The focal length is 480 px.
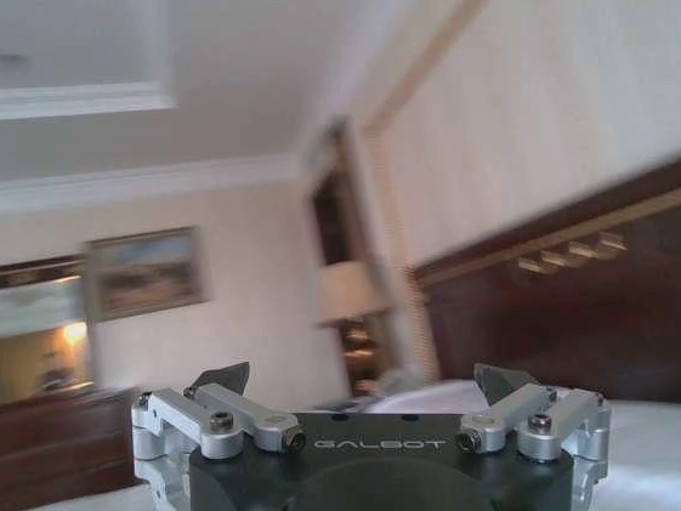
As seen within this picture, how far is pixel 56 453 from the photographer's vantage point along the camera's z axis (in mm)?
2707

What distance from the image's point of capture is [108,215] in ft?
11.369

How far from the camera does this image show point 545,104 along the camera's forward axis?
4.384 ft

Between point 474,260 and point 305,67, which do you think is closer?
point 474,260

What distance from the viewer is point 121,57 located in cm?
244.7

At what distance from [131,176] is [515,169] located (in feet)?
9.680

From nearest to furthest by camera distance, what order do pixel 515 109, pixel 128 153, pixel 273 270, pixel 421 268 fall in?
pixel 515 109
pixel 421 268
pixel 128 153
pixel 273 270

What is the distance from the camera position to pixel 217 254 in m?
3.626

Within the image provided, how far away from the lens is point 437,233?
6.613ft

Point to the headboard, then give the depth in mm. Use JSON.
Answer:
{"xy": [589, 310], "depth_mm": 1258}

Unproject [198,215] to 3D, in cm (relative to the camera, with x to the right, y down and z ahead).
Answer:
(-108.7, -30.6, 364.3)

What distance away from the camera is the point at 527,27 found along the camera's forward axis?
4.458 ft

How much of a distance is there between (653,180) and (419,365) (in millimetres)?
1560

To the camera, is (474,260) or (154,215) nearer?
(474,260)

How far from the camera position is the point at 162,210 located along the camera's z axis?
11.728 feet

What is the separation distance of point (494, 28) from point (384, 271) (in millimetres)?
1419

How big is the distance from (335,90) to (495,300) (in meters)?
1.782

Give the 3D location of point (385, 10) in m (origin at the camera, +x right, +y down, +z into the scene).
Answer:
(0.202, -1.103, 2.144)
